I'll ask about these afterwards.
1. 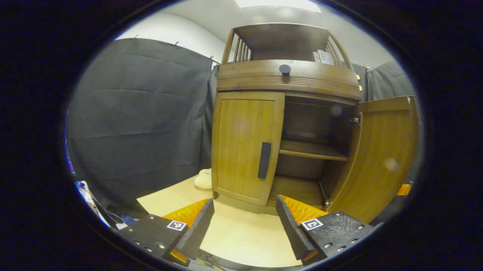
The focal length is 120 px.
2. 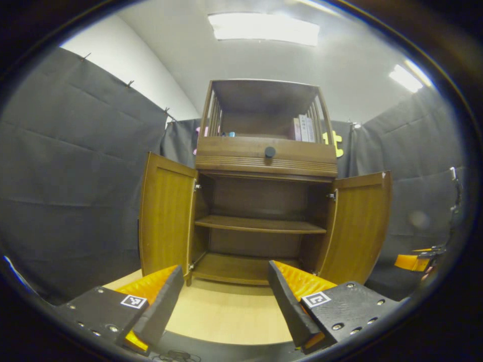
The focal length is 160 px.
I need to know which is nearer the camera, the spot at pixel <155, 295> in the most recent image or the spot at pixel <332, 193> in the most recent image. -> the spot at pixel <155, 295> in the most recent image
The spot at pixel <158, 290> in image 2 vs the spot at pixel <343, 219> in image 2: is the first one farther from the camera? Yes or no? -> no
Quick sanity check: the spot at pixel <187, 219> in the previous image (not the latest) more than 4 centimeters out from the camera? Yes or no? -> yes
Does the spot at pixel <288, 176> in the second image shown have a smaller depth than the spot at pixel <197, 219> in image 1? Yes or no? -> no
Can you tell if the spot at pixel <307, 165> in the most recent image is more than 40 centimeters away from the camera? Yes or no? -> yes
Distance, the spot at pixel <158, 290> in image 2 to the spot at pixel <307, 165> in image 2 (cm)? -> about 50.6 centimeters
